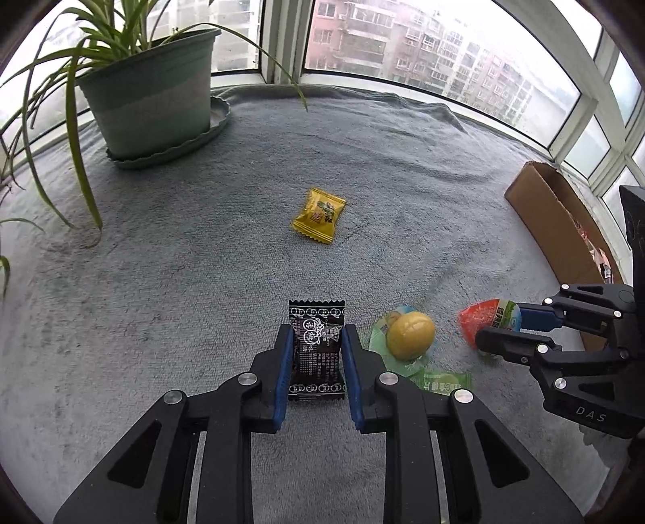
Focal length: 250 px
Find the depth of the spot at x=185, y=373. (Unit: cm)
The camera is 11.1 cm from the spot at x=185, y=373.
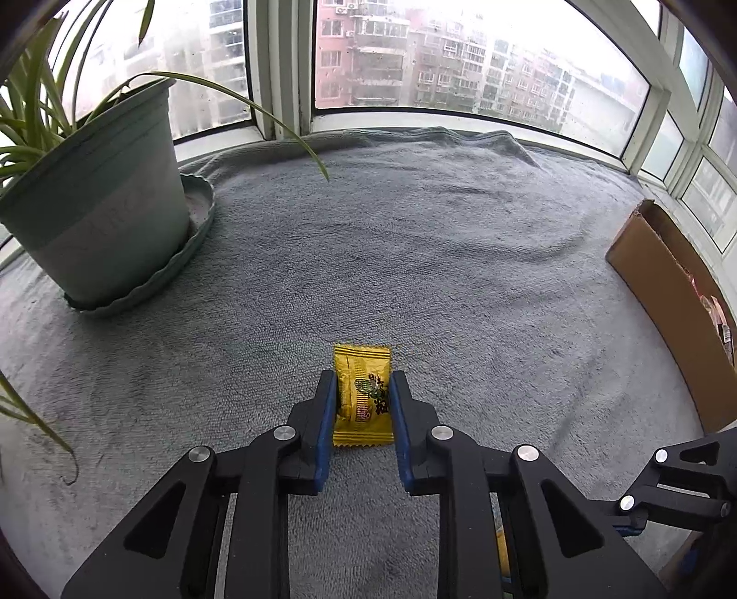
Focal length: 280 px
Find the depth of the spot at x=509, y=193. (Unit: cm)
The camera is 24.2 cm from the spot at x=509, y=193.
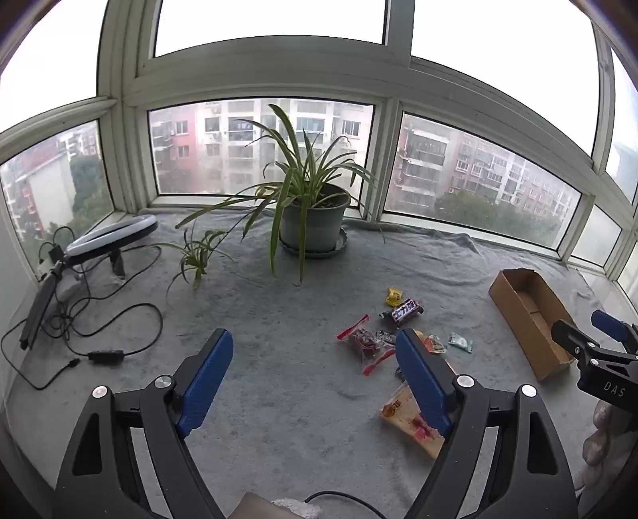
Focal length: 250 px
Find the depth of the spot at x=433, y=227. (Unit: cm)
The camera is 63.9 cm from the spot at x=433, y=227.
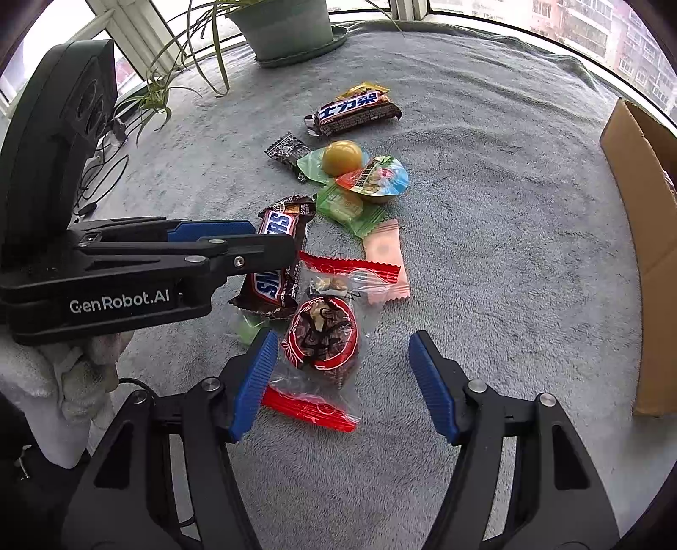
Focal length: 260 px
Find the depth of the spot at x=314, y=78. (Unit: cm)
The camera is 24.9 cm from the spot at x=314, y=78.
